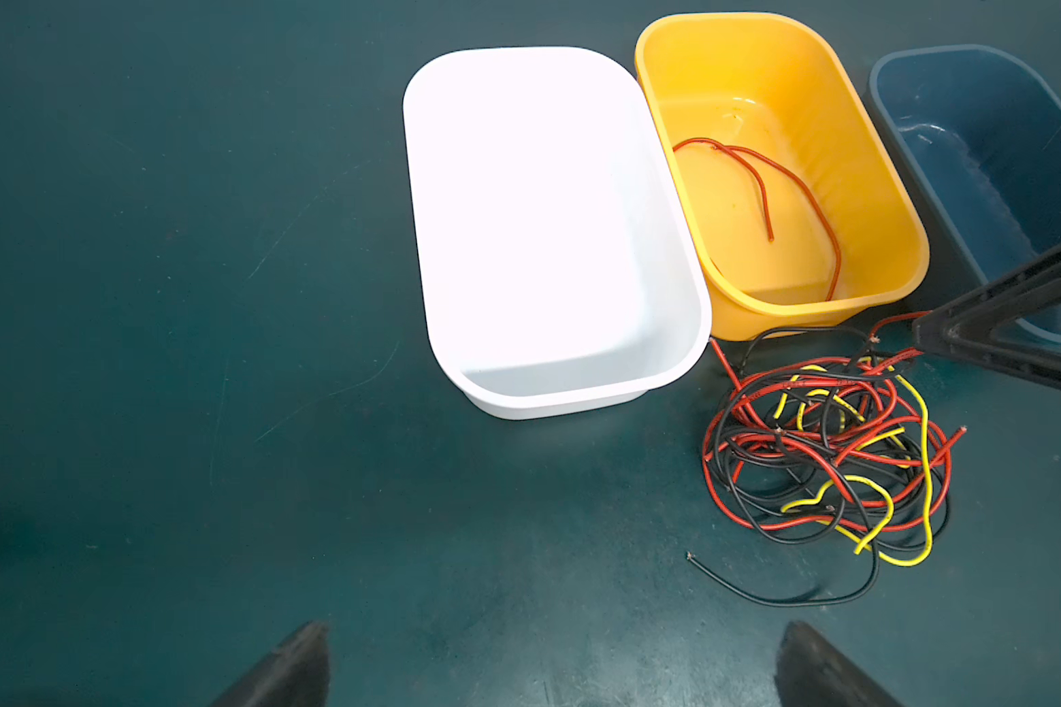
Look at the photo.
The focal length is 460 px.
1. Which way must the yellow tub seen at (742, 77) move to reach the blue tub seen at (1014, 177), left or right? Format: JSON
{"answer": "right"}
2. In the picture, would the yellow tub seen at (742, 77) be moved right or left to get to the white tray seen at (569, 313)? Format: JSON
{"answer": "left"}
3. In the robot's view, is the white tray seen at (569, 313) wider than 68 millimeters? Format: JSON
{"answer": true}
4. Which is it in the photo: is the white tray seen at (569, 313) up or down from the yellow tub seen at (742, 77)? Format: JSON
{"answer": "down"}
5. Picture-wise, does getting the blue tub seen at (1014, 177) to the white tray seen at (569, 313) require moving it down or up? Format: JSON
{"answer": "down"}
